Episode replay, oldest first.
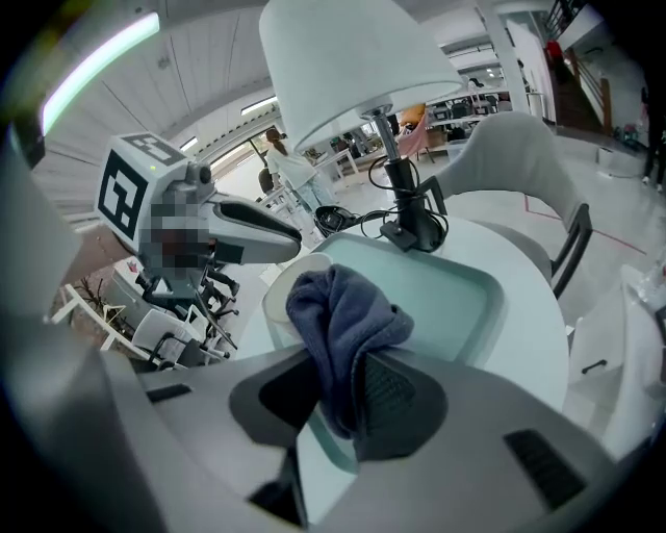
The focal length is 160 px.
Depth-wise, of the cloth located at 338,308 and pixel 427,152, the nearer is the cloth located at 338,308.
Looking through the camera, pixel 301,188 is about 6.7 ft away.
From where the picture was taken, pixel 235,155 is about 10.4 ft away.
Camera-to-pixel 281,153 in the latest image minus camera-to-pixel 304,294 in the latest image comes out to 5.3 ft.
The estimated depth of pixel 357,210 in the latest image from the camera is 6.9 ft.
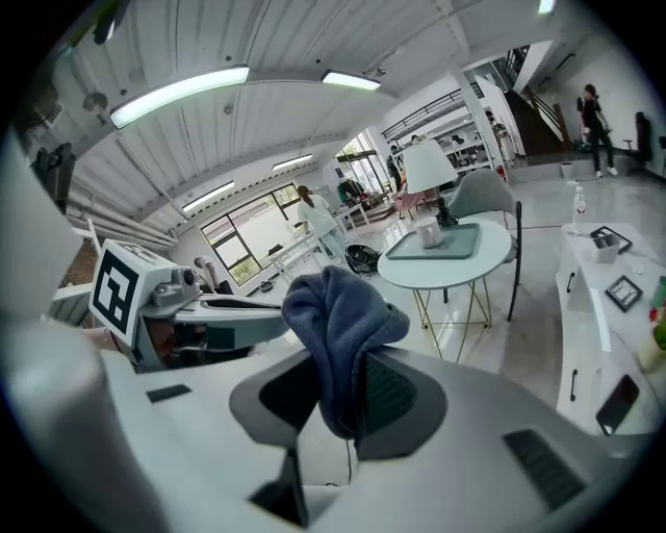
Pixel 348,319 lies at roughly 0.3 ft from the camera.
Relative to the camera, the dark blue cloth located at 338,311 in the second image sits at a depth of 0.3 ft.
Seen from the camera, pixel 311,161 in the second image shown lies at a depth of 14.6 ft.
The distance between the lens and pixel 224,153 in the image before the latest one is 9.7 ft.
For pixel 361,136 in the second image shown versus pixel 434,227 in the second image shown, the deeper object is pixel 361,136 in the second image shown.
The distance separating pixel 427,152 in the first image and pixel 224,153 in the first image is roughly 14.9 ft.
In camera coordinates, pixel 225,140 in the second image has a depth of 5.8 ft.
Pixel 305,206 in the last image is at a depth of 8.0 ft.
